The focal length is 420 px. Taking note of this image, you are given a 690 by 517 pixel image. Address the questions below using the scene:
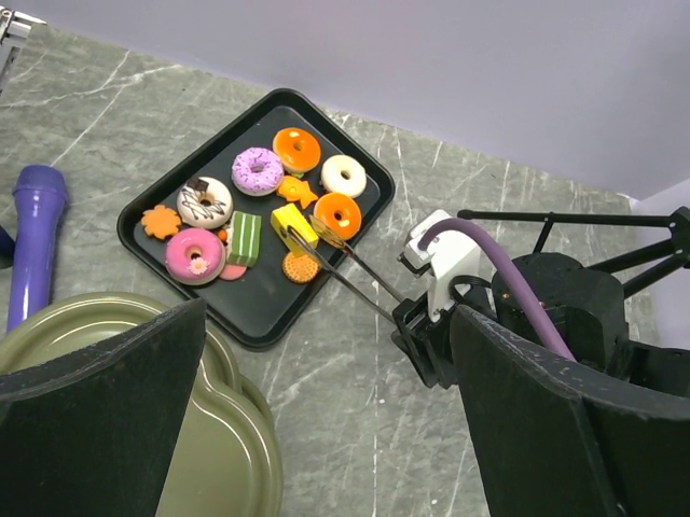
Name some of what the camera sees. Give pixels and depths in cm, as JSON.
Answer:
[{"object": "yellow pastry", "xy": [287, 222], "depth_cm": 55.4}, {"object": "green pastry", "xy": [246, 237], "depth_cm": 52.6}, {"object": "white donut", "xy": [344, 175], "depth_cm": 62.8}, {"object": "black tray", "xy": [369, 222], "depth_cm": 61.5}, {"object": "pink donut", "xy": [195, 254], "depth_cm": 51.1}]

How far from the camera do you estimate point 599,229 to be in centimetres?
83.9

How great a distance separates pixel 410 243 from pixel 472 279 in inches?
2.55

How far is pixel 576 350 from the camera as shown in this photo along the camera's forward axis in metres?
0.249

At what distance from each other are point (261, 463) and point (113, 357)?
0.580 ft

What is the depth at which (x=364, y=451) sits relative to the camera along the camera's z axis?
53.0cm

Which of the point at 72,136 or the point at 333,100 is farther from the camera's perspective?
the point at 333,100

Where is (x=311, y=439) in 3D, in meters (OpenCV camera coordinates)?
(-0.040, 0.217, 0.511)

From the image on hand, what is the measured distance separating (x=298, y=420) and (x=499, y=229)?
46.9 cm

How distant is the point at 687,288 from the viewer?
801mm

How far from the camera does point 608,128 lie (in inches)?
28.17

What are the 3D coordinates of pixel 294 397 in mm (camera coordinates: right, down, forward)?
(-60, 169, 520)

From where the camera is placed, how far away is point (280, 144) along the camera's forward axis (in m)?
0.592

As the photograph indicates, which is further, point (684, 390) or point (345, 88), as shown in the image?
point (345, 88)

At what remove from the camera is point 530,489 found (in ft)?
0.278

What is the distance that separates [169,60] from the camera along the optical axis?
1.983ft

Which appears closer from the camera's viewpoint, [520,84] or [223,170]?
[223,170]

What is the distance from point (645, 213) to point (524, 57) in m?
0.541
